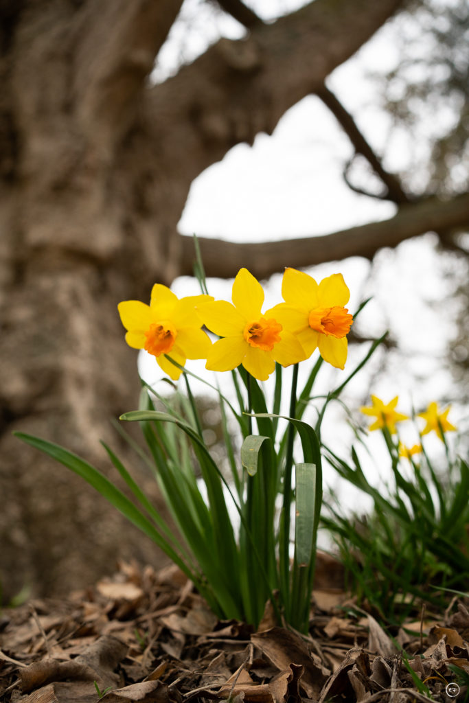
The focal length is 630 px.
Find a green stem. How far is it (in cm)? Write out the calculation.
Location: (288, 498)
Opposite edges: (286, 610), (296, 363)
Span in the image = √((296 − 286)² + (610 − 363)²) = 247 px
Real span ≈ 15.2 cm
Distance from the camera = focal length × real span ÷ span in the image = 630 × 15.2 ÷ 247 = 38.8 cm
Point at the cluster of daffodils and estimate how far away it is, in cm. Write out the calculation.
Location: (242, 325)
Opposite edges: (126, 333), (352, 319)
Span in the image = √((352 − 126)² + (333 − 319)²) = 226 px
Real span ≈ 12.3 cm
Distance from the camera = focal length × real span ÷ span in the image = 630 × 12.3 ÷ 226 = 34.3 cm
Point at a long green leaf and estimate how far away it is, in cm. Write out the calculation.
Location: (107, 494)
Opposite edges: (16, 432), (198, 579)
Span in the image = √((198 − 16)² + (579 − 432)²) = 234 px
Real span ≈ 15.6 cm
Distance from the camera = focal length × real span ÷ span in the image = 630 × 15.6 ÷ 234 = 42.0 cm
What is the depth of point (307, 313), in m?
0.341
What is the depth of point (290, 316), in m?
0.338
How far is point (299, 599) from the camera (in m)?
0.386
